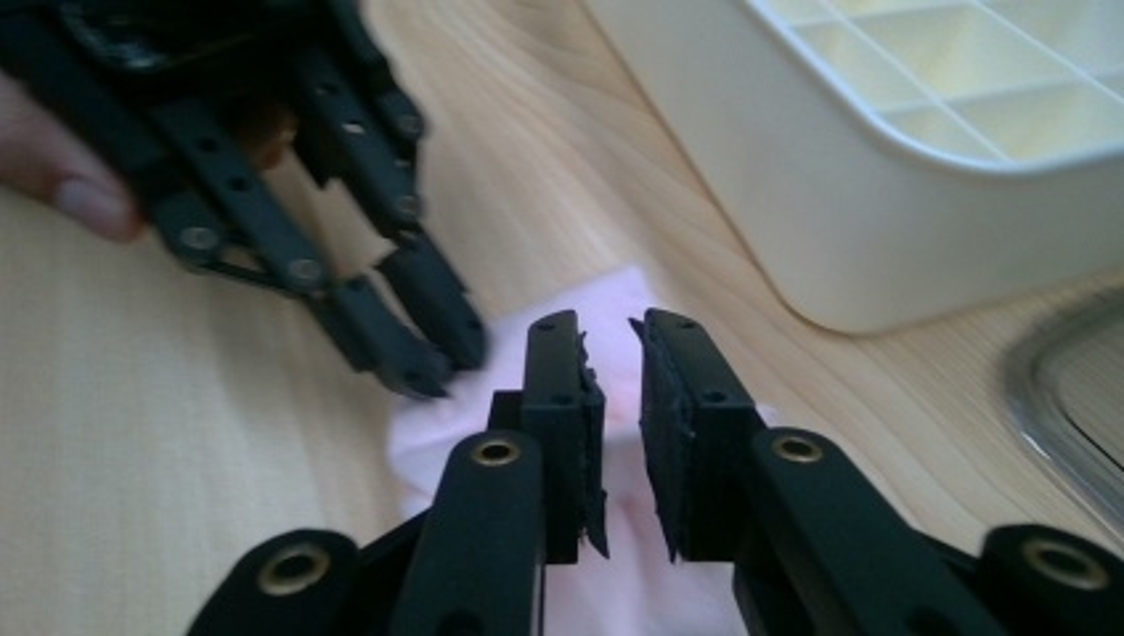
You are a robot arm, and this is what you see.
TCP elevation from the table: 6.2 cm
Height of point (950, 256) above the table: 4.0 cm
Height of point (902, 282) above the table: 3.0 cm
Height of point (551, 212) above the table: 0.0 cm
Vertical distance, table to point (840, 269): 3.0 cm
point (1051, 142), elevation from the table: 2.5 cm
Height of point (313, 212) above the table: 0.0 cm
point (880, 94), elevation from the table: 3.5 cm
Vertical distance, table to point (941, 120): 4.4 cm
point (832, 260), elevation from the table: 3.0 cm
